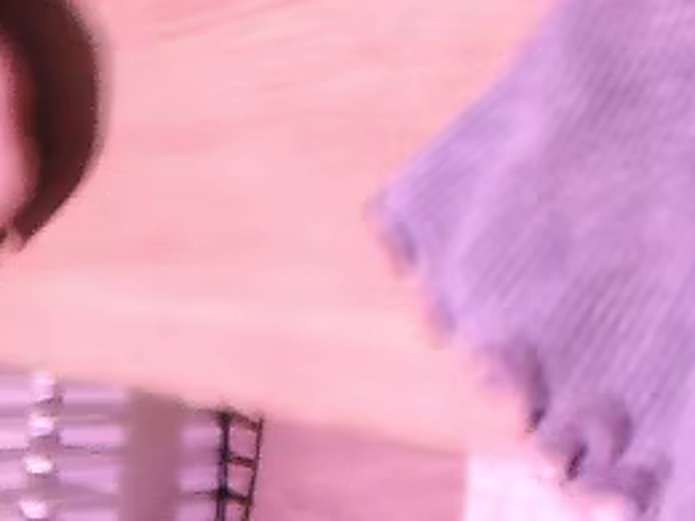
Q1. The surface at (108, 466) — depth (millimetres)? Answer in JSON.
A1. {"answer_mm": 1413}

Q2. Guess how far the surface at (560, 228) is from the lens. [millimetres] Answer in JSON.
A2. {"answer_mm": 191}

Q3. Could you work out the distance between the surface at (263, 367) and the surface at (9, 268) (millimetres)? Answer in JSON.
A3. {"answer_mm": 105}

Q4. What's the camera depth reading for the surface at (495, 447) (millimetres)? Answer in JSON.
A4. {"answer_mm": 210}

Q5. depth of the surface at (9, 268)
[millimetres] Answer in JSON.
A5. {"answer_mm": 335}

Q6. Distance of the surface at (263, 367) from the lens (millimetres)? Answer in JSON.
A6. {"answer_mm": 259}

